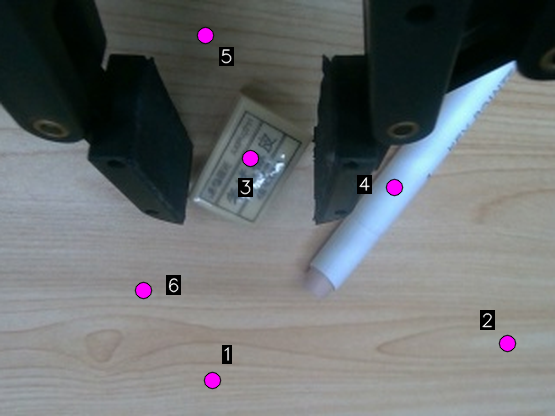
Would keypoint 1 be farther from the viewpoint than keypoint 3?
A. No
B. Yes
B.
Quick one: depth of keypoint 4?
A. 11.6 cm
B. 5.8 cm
A.
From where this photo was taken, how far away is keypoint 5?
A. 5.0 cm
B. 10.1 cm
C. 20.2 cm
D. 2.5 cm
B.
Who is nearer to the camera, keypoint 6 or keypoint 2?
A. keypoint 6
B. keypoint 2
A.
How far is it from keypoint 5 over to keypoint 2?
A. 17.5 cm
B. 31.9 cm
A.
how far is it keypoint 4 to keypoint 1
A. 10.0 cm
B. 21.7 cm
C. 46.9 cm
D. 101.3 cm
A.
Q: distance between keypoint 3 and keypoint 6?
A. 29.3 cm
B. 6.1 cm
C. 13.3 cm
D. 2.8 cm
B.
